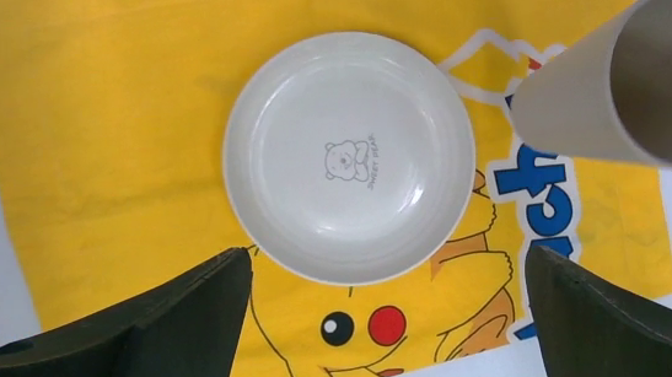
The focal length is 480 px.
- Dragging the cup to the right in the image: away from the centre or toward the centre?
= away from the centre
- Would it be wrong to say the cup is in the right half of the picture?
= no
